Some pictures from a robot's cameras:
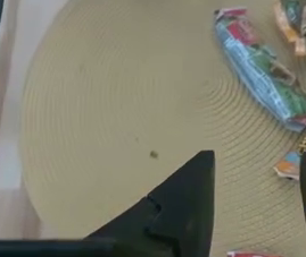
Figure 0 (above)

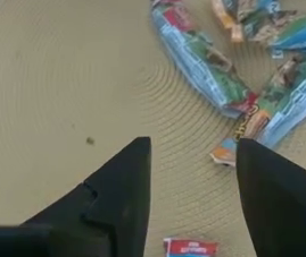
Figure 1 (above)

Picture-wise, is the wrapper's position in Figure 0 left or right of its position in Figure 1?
right
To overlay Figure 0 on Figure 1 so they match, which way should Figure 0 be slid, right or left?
left
